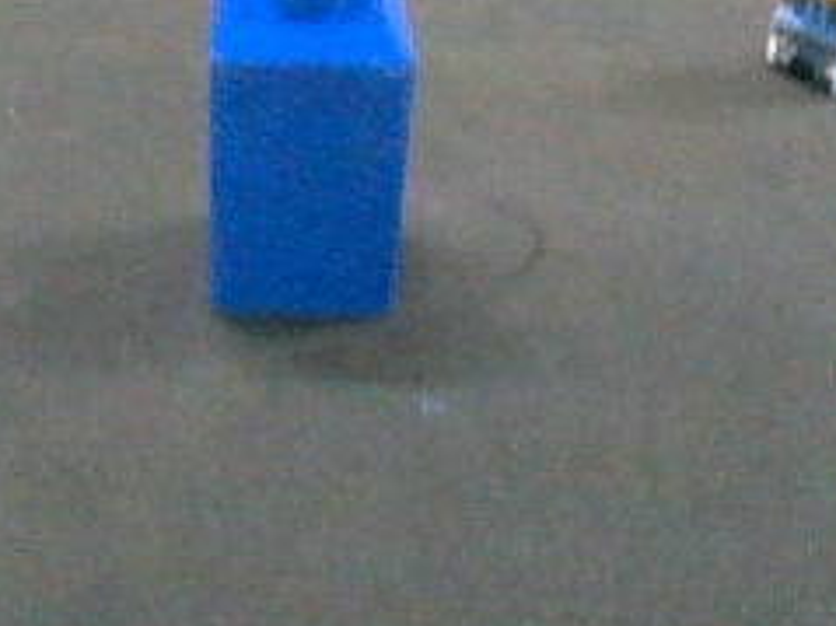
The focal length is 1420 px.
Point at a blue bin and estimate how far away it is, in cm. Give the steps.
Position in the image: (309, 26)
Edges: (211, 122), (407, 122)
Size in pixels = 407 - 211 = 196 px
Actual size ≈ 4.6 cm
Distance = focal length * actual size / size in pixels = 1420 * 4.6 / 196 = 33.3 cm
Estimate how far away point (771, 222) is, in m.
0.406
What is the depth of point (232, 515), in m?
0.299
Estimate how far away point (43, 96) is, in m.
0.458
